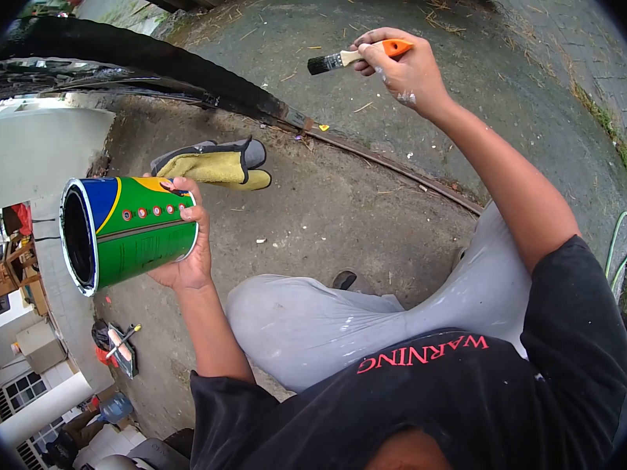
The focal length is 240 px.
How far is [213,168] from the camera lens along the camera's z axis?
0.26 meters

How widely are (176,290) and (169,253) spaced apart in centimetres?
8.5

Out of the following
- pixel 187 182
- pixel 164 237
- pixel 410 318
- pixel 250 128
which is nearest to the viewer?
pixel 164 237

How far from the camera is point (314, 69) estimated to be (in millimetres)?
309

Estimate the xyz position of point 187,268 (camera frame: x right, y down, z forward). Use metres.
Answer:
(-0.145, 0.038, 0.249)

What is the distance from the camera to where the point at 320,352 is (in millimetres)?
321

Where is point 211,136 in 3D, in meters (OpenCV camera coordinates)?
(-0.381, -0.369, 0.792)

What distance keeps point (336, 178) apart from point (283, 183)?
163 mm

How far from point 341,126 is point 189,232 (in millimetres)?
599

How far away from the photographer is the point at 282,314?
320 millimetres

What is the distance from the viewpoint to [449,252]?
61.4 centimetres

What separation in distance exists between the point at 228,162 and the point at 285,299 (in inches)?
8.01

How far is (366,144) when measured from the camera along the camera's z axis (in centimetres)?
66.7

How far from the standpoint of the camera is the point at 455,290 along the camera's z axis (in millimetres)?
310

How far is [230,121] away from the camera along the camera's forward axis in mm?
755

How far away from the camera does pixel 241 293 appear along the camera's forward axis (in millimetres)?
336

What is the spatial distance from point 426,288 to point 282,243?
0.44m

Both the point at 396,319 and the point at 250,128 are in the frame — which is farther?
the point at 250,128

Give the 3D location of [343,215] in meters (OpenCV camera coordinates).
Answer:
(0.084, -0.055, 0.679)

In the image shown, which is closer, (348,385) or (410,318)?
(348,385)

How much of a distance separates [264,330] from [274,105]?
1.198 feet

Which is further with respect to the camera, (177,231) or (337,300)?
(337,300)

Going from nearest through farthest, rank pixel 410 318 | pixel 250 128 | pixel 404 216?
pixel 410 318, pixel 404 216, pixel 250 128
